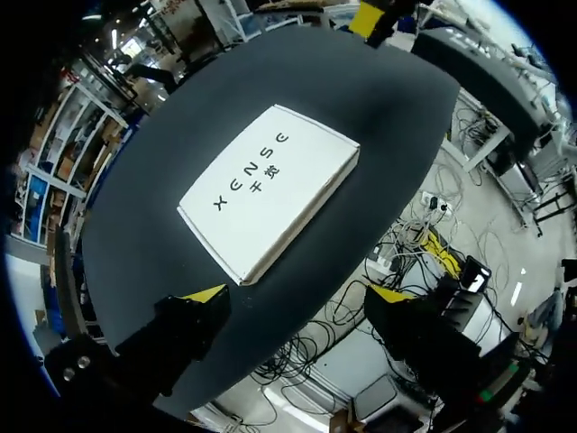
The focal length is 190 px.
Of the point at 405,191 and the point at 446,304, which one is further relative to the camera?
the point at 446,304

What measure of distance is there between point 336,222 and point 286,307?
4.57 inches

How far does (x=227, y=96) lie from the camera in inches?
12.95

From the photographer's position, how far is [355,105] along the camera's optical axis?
26.5 centimetres

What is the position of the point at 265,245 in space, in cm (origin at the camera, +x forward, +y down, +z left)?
(18.5, 2.2, 3.1)

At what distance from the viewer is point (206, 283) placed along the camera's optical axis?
229 millimetres

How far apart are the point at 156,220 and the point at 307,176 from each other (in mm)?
281

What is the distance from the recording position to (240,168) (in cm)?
21.1

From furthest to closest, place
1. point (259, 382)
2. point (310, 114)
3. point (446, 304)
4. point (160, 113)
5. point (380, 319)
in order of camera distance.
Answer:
point (259, 382) > point (446, 304) > point (160, 113) > point (310, 114) > point (380, 319)

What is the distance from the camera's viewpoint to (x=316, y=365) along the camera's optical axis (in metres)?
0.747

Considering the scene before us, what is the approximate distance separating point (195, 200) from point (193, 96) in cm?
37.1

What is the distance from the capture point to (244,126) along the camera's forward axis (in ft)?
0.952

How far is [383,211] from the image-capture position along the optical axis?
0.214 m

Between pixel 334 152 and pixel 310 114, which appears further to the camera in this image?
pixel 310 114

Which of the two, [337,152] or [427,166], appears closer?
[337,152]

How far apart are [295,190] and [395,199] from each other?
0.127m

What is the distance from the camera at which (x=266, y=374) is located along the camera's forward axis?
78.8cm

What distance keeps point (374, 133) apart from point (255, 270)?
9.73 inches

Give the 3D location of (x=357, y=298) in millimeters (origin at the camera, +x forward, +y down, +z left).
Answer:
(856, 370, -299)

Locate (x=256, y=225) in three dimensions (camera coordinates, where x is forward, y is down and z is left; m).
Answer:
(0.191, 0.003, 0.041)

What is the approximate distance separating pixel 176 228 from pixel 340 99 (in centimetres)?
35.0

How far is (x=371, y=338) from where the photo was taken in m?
0.732

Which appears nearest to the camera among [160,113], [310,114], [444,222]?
[310,114]
